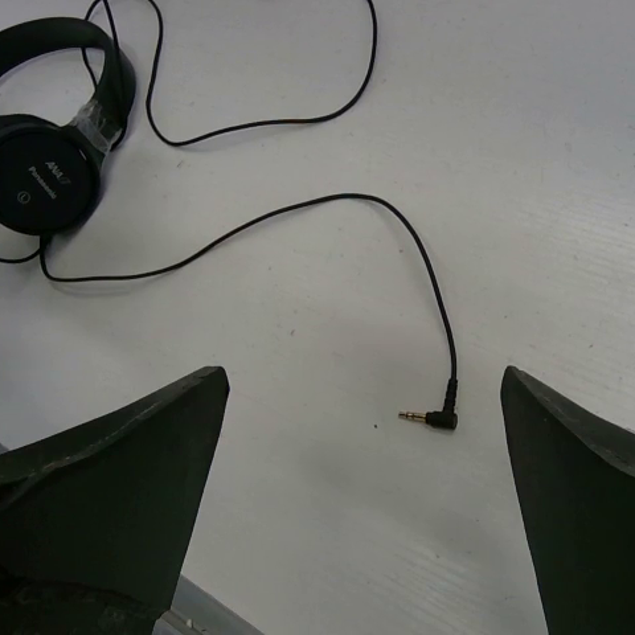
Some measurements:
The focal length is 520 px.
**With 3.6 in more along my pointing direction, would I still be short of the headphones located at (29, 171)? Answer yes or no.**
yes

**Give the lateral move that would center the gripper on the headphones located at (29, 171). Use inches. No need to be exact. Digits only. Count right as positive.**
-8

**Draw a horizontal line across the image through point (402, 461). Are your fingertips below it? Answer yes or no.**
no

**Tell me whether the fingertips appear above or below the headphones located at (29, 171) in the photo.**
below

